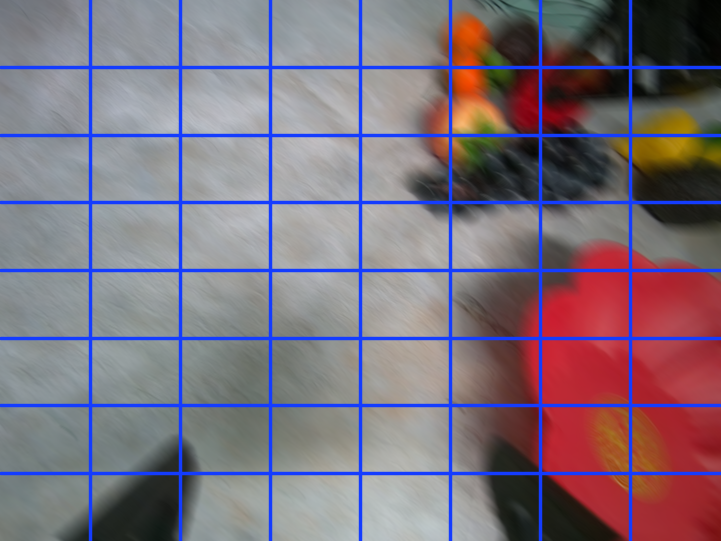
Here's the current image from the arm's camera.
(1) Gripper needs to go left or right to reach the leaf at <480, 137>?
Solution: Should be right.
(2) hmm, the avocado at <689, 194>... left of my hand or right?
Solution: Right, judging by the image.
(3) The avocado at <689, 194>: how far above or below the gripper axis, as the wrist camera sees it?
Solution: It's 2.4 centimetres up.
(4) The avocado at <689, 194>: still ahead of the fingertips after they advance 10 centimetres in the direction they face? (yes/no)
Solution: Yes
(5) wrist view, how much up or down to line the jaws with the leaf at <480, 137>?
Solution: 7.2 centimetres up relative to the gripper axis.
